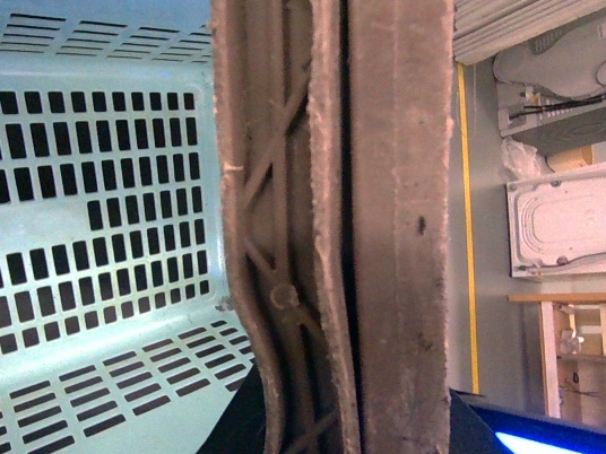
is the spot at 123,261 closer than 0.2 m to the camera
no
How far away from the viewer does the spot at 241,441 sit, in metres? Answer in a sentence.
The spot at 241,441 lies at roughly 0.078 m from the camera.
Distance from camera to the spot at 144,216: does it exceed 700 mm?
no
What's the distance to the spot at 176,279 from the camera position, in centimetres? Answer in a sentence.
The depth of the spot at 176,279 is 36.3 cm.
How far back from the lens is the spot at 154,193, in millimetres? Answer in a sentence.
The distance from the camera to the spot at 154,193 is 340 mm.
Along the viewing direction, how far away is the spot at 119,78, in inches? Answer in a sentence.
The spot at 119,78 lies at roughly 12.2 in from the camera.
